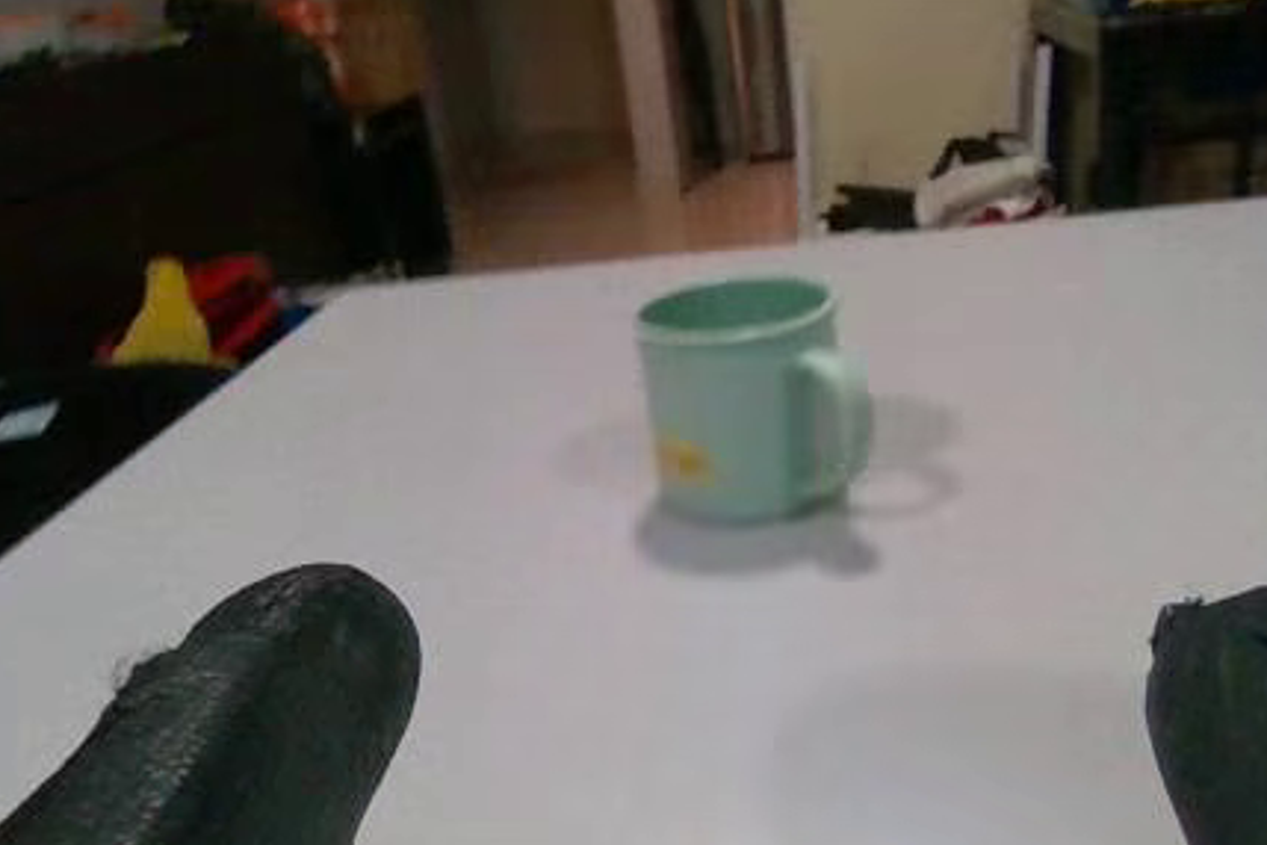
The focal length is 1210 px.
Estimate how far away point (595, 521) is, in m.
0.50
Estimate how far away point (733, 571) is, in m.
0.45
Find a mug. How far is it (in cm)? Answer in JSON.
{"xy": [745, 397], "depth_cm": 42.3}
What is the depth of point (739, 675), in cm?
38.9
